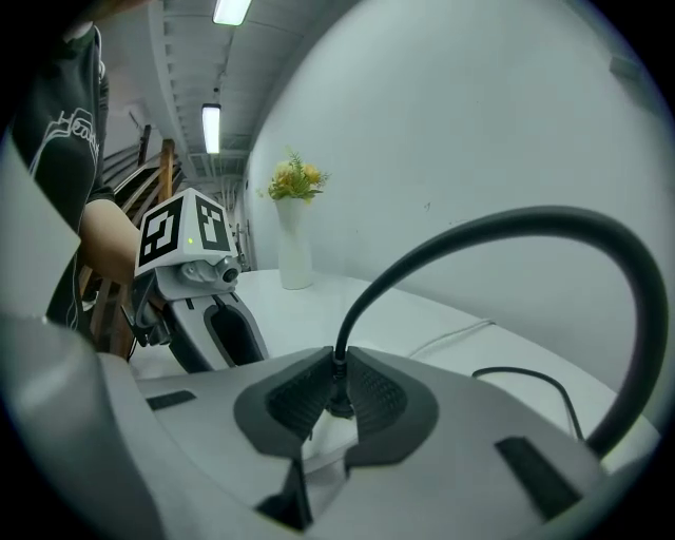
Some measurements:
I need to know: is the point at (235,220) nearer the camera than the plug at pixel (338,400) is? nope
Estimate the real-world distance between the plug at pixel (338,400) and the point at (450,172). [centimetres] 44.1 cm
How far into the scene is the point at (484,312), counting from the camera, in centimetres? 26.1 cm
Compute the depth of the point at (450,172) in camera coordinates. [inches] 10.9 in
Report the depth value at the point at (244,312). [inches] 6.7 in
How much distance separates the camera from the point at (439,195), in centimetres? 31.0 cm
